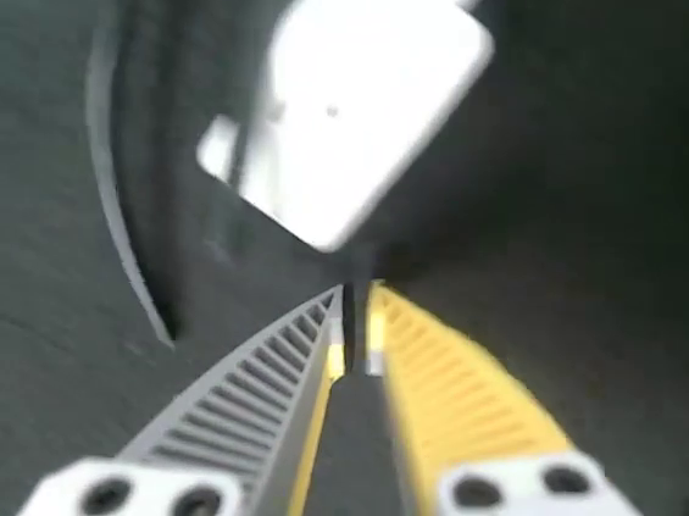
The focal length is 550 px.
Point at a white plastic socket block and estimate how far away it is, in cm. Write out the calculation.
Position in the image: (374, 55)
Edges: (275, 35), (423, 146)
Apparent span = sqrt((423 - 275)^2 + (146 - 35)^2) = 185 px
Real span: about 3.6 cm
Depth = focal length * real span / apparent span = 550 * 3.6 / 185 = 10.7 cm
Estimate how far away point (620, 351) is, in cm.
12.5
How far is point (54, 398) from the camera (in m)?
0.146
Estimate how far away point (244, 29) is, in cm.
10.8
